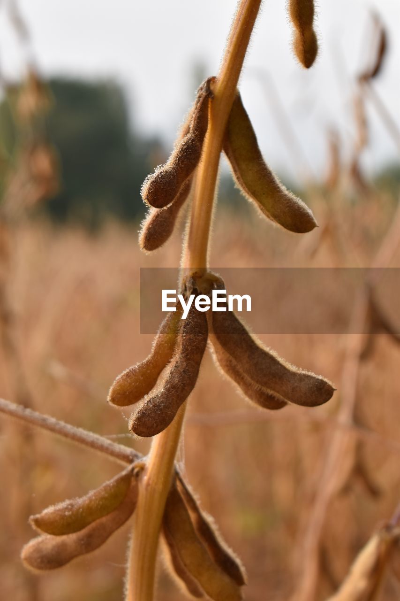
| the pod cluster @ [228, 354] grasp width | 63 millimeters. |
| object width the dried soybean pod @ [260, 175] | 11 millimeters. |
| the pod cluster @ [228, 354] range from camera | 318 millimeters. |
